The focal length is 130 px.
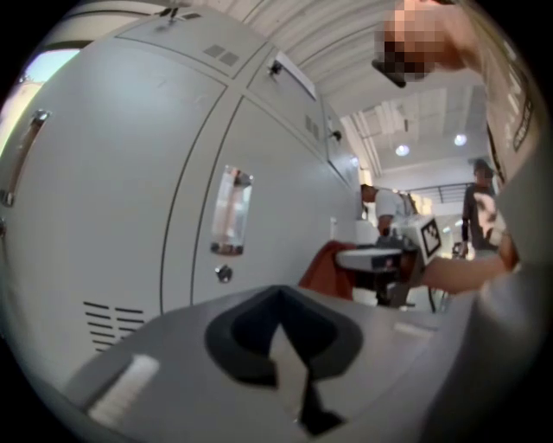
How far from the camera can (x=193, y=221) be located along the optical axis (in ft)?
0.405

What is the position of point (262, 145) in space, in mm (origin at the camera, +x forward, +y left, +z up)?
(196, 25, 124)

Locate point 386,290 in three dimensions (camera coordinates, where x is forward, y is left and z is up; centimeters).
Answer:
(16.5, -18.2, -11.5)

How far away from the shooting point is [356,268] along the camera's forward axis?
16.6 centimetres

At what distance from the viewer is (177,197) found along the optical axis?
0.371 ft

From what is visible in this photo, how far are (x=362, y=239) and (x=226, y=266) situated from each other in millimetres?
604

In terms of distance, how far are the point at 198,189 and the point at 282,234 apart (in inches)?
5.49

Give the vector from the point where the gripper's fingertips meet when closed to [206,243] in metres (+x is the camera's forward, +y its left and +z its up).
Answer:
(0.021, 0.086, 0.029)

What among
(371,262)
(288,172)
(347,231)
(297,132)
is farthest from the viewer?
(347,231)

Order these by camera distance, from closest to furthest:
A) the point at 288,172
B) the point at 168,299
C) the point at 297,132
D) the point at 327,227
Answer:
the point at 168,299 → the point at 288,172 → the point at 297,132 → the point at 327,227

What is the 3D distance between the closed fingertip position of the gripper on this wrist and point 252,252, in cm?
7.6

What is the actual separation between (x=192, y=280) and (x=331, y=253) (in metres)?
0.183

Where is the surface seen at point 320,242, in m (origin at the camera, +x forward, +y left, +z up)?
(0.300, -0.101, -0.051)

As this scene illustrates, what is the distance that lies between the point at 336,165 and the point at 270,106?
30.2 centimetres

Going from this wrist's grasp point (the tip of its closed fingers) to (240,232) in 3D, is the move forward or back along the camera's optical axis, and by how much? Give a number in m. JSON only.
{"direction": "forward", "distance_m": 0.052}

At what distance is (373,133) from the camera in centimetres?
367.1

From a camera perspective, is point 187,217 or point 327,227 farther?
point 327,227

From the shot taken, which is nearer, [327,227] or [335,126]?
[327,227]

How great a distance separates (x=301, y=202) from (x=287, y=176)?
0.192ft

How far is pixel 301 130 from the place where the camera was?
0.288 metres

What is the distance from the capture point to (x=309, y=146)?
11.95 inches

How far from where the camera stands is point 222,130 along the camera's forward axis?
149 mm

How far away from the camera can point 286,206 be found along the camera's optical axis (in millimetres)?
225

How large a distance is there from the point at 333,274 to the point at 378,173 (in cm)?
777.6

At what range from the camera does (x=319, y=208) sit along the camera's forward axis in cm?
30.7

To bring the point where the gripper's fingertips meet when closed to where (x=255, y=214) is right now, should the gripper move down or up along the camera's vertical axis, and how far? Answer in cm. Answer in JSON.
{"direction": "up", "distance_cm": 6.3}

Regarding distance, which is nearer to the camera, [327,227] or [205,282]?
[205,282]
